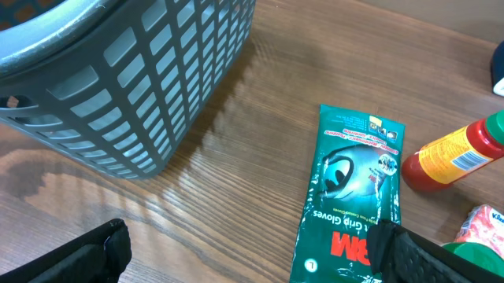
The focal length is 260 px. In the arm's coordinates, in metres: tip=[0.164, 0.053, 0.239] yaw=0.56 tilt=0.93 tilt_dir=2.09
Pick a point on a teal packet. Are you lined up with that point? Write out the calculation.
Teal packet: pixel (352, 196)
Where the gripper would land if lowered vertically: (238, 261)
Gap right in the picture ~ 0.155 m
Gap up in the picture ~ 0.083 m
Picture right, in the arm's axes = (cos(yaw), sin(yaw)) = (cos(0.56), sin(0.56)) = (0.847, 0.531)
Picture up, in the arm's axes = (-sin(yaw), cos(yaw)) = (-0.531, 0.847)
Move = gap right * picture right + gap up * picture up = 0.155 * (0.847, 0.531) + 0.083 * (-0.531, 0.847) = (0.087, 0.153) m
Target = tip + move = (0.164, 0.053) + (0.087, 0.153) = (0.251, 0.206) m
Distance to move = sqrt(0.087**2 + 0.153**2) = 0.176 m
Lined up (within 0.02 m)? 0.176 >= 0.02, so no
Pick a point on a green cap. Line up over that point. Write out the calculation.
Green cap: pixel (473, 251)
Where the gripper would land if lowered vertically: (238, 261)
Gap right in the picture ~ 0.246 m
Gap up in the picture ~ 0.008 m
Picture right, in the arm's axes = (cos(yaw), sin(yaw)) = (cos(0.56), sin(0.56)) = (0.847, 0.531)
Picture up, in the arm's axes = (-sin(yaw), cos(yaw)) = (-0.531, 0.847)
Move = gap right * picture right + gap up * picture up = 0.246 * (0.847, 0.531) + 0.008 * (-0.531, 0.847) = (0.204, 0.137) m
Target = tip + move = (0.164, 0.053) + (0.204, 0.137) = (0.368, 0.190) m
Distance to move = sqrt(0.204**2 + 0.137**2) = 0.246 m
Lined up before moving (within 0.02 m)? 0.246 >= 0.02, so no
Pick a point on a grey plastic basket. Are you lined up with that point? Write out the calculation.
Grey plastic basket: pixel (107, 89)
Where the gripper would land if lowered vertically: (238, 261)
Gap right in the picture ~ -0.093 m
Gap up in the picture ~ 0.093 m
Picture right, in the arm's axes = (cos(yaw), sin(yaw)) = (cos(0.56), sin(0.56)) = (0.847, 0.531)
Picture up, in the arm's axes = (-sin(yaw), cos(yaw)) = (-0.531, 0.847)
Move = gap right * picture right + gap up * picture up = -0.093 * (0.847, 0.531) + 0.093 * (-0.531, 0.847) = (-0.128, 0.029) m
Target = tip + move = (0.164, 0.053) + (-0.128, 0.029) = (0.036, 0.082) m
Distance to move = sqrt((-0.128)**2 + 0.029**2) = 0.131 m
Lined up (within 0.02 m)? 0.131 >= 0.02, so no
